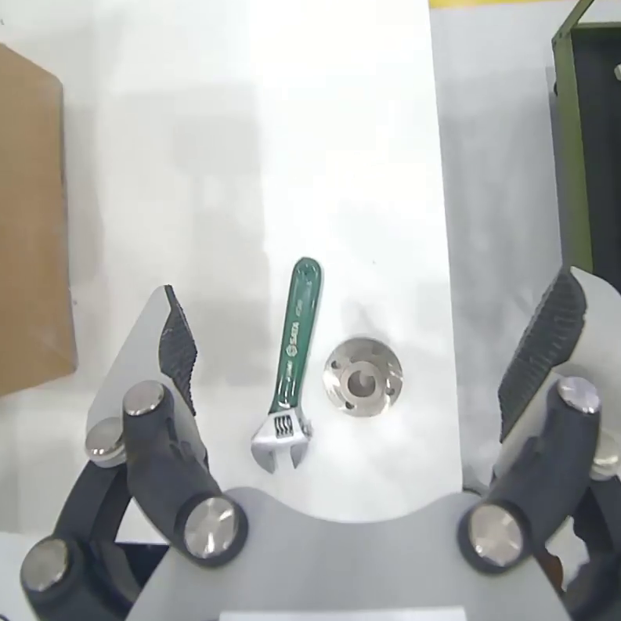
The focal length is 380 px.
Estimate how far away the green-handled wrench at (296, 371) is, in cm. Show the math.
Real size ≈ 15.4 cm
Edges: (273, 471), (321, 270)
Size in pixels = √((321 − 273)² + (471 − 270)²) = 207 px
Distance = focal length × real size ÷ size in pixels = 380 × 15.4 ÷ 207 = 28.3 cm
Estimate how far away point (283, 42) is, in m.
0.278
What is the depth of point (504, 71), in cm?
86.7
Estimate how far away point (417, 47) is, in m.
0.266
